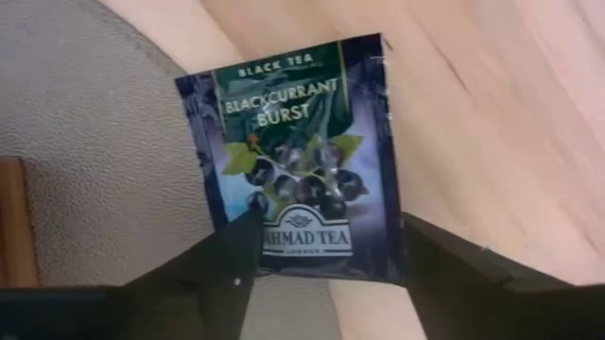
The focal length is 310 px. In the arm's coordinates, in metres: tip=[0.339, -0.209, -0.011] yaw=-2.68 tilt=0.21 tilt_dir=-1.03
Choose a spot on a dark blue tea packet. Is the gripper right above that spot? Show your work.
Dark blue tea packet: pixel (302, 161)
Where the gripper would land: (330, 223)
Offset right in the image ≈ -0.010 m
Offset up in the image ≈ 0.025 m
Image right, in the arm's axes = (cos(yaw), sin(yaw)) = (cos(-2.68), sin(-2.68)) = (-0.895, -0.445)
Image up, in the arm's axes = (-sin(yaw), cos(yaw)) = (0.445, -0.895)
Move = offset right × image right + offset up × image up = -0.010 × (-0.895, -0.445) + 0.025 × (0.445, -0.895) = (0.020, -0.018) m
Goal = tip + move = (0.339, -0.209) + (0.020, -0.018) = (0.359, -0.227) m
Distance to move = √(0.020² + (-0.018)²) = 0.027 m
Lined up (within 0.02 m)? 0.027 ≥ 0.02, so no
